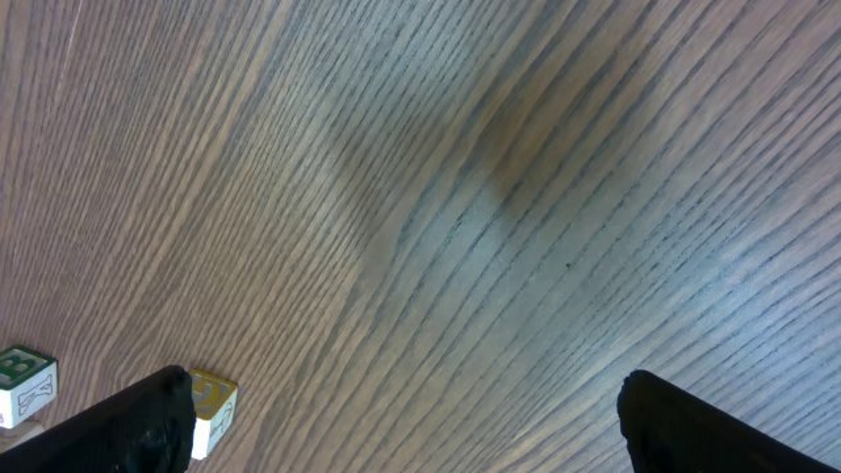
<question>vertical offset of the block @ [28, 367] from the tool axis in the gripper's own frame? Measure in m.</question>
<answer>0.109 meters down</answer>
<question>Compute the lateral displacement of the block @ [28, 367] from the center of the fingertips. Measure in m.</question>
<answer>0.238 meters left</answer>
